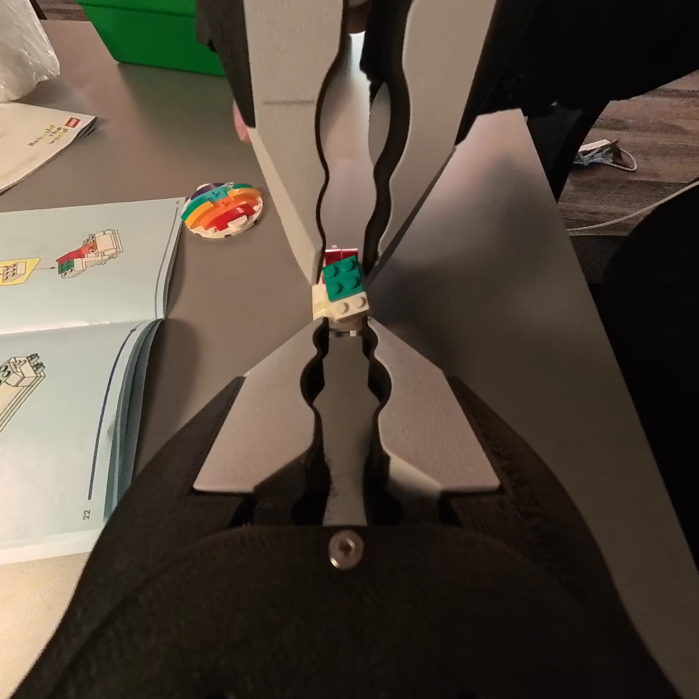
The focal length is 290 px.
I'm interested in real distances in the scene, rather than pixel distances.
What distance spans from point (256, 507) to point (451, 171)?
30.9 cm

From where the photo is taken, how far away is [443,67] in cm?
8.8

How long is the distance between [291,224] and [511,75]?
0.218 m

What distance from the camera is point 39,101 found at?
0.328 meters

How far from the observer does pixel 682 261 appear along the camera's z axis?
0.540ft

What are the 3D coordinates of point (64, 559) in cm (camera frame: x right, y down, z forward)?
(-12.7, 9.4, 13.1)

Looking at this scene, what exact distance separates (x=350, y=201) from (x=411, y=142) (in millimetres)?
162

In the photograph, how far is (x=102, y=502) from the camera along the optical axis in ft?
0.428

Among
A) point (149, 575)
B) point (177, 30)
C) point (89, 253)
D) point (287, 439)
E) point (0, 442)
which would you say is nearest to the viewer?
point (149, 575)

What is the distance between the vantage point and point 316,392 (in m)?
0.108

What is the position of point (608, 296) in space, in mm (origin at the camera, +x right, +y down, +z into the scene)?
(179, -36, 203)

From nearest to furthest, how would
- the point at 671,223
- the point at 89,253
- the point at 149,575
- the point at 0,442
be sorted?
the point at 149,575 → the point at 0,442 → the point at 671,223 → the point at 89,253

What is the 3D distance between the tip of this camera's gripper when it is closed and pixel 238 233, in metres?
0.140

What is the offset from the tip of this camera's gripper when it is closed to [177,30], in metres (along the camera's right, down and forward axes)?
(-0.191, -0.339, 0.173)

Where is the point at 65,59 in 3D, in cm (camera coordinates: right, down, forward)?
(-36.8, -37.5, 37.9)

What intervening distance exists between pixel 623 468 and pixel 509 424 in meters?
0.057

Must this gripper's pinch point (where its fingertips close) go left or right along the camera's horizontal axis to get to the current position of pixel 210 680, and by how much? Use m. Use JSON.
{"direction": "left", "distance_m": 0.018}

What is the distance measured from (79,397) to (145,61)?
0.458 metres

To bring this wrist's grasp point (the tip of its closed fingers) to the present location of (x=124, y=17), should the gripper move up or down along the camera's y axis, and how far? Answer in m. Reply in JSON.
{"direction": "up", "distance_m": 0.356}

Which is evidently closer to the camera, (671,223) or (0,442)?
(0,442)

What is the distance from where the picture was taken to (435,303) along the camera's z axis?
0.200 meters

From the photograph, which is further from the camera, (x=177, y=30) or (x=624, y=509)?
(x=177, y=30)

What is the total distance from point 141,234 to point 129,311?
0.247 feet

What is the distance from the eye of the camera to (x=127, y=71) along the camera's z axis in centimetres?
36.4

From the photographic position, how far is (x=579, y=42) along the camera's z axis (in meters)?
0.191

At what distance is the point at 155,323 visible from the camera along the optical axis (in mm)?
181
